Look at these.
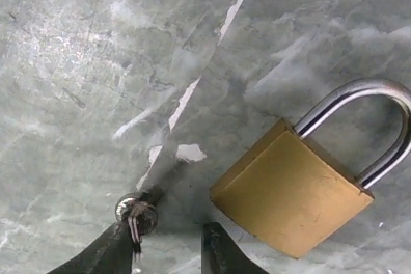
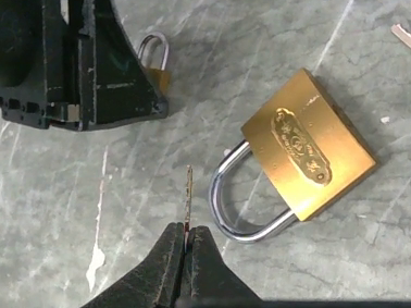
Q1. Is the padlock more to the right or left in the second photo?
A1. right

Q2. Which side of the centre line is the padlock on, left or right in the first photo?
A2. right

